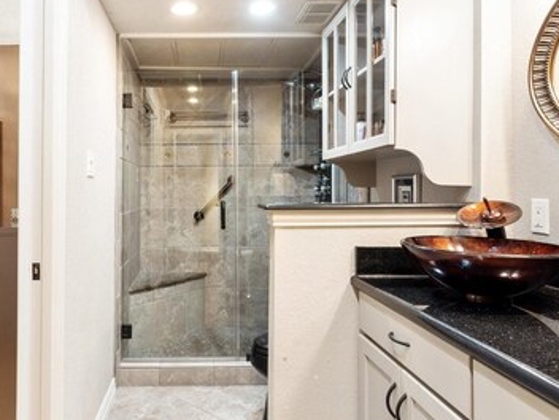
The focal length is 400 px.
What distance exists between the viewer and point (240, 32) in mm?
2406

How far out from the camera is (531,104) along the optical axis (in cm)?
165

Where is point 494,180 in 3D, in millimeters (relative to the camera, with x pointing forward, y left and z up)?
(1761, -788, 121)

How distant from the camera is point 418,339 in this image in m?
1.23

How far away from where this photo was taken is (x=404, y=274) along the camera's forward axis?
1.65m

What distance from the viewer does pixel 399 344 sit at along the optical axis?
1.32m

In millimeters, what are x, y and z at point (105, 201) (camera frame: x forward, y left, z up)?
(2050, 962, 47)

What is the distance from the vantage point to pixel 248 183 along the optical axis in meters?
3.28

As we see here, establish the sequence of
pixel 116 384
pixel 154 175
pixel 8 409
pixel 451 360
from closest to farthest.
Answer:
pixel 451 360
pixel 8 409
pixel 116 384
pixel 154 175

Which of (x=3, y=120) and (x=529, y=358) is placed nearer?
(x=529, y=358)

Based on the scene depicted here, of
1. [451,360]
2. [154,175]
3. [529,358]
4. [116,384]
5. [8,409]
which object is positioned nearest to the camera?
[529,358]

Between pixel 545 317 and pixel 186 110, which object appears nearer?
pixel 545 317

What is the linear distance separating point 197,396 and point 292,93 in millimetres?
2296

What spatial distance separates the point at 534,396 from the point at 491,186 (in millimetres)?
1036

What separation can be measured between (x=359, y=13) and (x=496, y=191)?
0.99 meters

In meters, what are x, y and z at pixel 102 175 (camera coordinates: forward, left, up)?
(1.98, 0.95, 0.18)

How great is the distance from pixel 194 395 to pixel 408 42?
2170mm

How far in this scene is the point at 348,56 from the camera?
211 cm

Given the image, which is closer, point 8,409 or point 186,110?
point 8,409

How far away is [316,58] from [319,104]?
1.19 ft

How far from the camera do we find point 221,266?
10.6 feet

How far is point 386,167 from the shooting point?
2.54 meters

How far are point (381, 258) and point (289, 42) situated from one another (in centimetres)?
165
